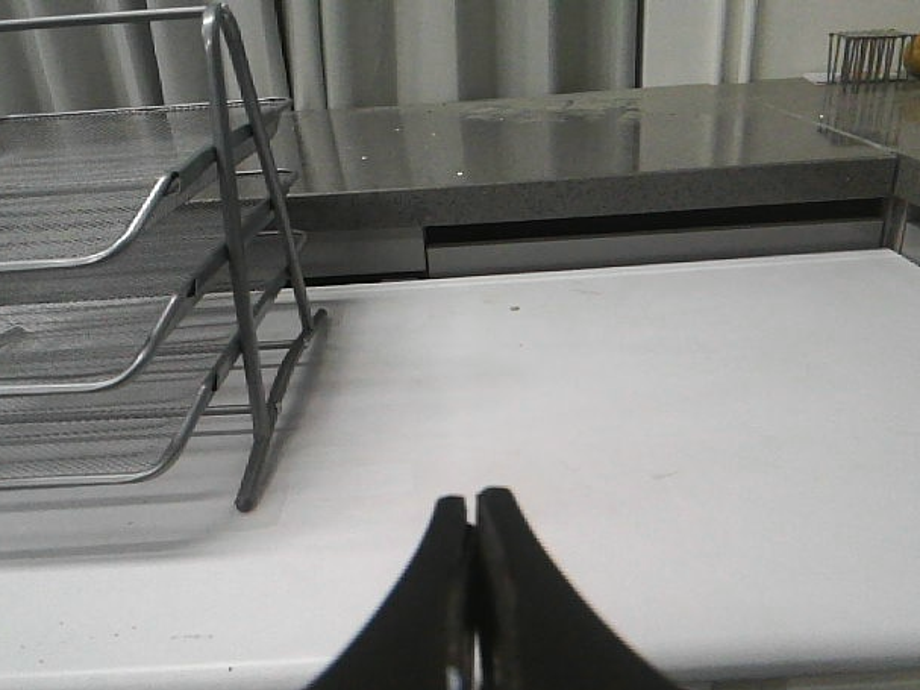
What's the camera depth reading for the rack seen at (112, 385) (millimeters)?
Answer: 366 millimeters
Which direction, left or right, aligns the end effector with the rack seen at (112, 385)?
Answer: left
